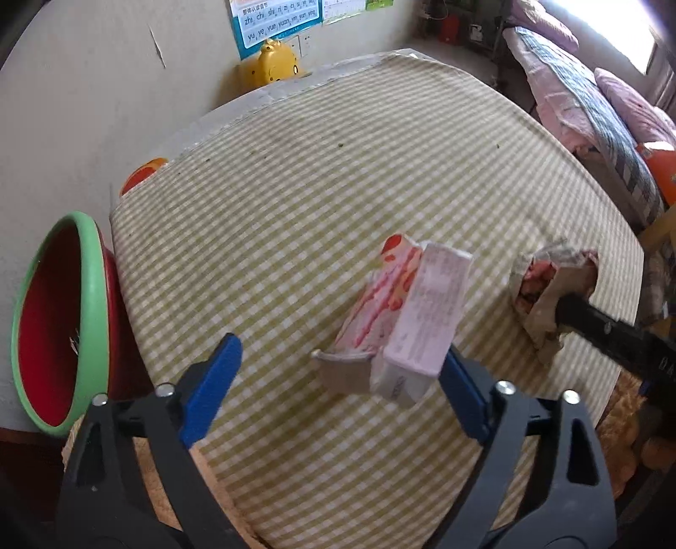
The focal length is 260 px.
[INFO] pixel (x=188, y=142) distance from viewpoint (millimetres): 239
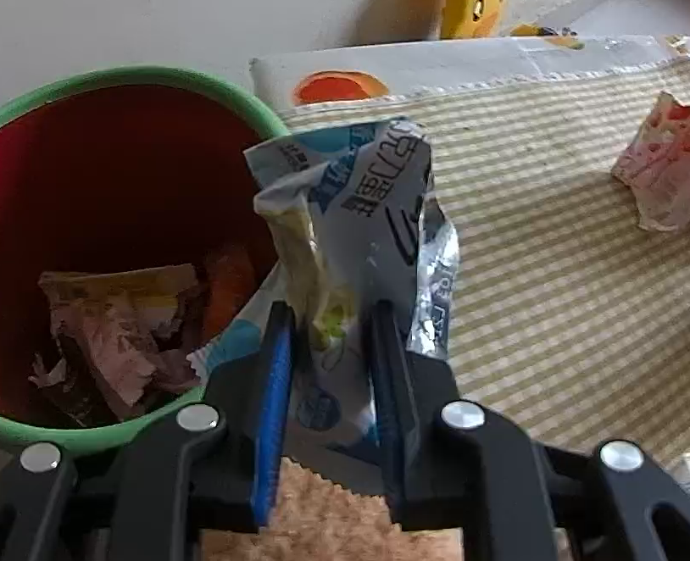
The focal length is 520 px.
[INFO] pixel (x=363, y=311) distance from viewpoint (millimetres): 112
